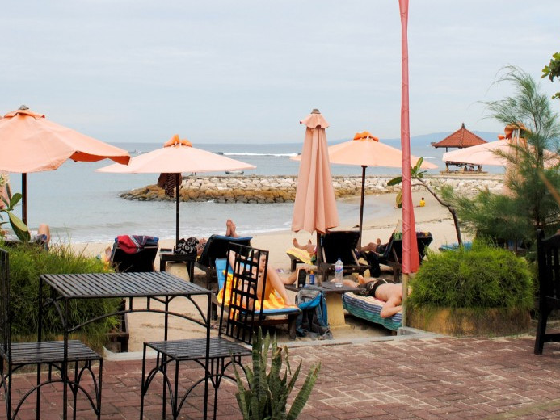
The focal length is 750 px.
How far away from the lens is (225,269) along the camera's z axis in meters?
7.99

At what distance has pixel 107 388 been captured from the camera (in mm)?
4809

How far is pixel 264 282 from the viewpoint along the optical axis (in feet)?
18.4

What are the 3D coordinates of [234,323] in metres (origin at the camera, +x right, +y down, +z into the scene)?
(-0.30, 0.76, 5.04)

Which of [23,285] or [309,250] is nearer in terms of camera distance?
[23,285]

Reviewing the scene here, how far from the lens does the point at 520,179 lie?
7901 mm

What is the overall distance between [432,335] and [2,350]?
398cm

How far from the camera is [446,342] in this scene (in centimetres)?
647

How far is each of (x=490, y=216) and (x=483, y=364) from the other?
9.01ft

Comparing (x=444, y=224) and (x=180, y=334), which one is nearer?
(x=180, y=334)

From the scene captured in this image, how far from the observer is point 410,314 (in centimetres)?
715

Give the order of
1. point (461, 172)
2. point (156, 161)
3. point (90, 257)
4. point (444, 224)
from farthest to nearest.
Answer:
point (461, 172)
point (444, 224)
point (156, 161)
point (90, 257)

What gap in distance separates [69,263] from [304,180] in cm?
437

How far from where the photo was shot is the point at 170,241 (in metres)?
19.2

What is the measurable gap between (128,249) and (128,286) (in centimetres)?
568

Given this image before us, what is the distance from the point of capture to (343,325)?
8097 mm

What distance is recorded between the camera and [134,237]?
979cm

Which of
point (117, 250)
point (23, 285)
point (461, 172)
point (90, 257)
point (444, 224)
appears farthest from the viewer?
point (461, 172)

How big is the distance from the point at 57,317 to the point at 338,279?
3.58m

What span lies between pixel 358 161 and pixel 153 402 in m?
8.39

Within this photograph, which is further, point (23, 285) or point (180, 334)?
point (180, 334)

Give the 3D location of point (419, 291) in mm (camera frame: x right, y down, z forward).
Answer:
(1293, 759, 6920)

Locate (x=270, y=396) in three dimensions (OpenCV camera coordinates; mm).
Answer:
(-44, 841, 3392)
